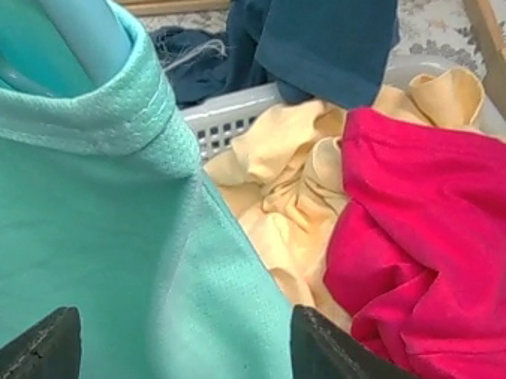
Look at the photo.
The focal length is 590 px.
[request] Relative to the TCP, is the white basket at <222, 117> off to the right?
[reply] yes
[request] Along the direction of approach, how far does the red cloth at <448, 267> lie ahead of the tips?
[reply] About 10.1 centimetres, forward only.
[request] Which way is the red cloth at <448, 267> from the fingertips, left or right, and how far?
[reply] From here, 13.2 centimetres right.
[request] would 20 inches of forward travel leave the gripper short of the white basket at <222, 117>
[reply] no
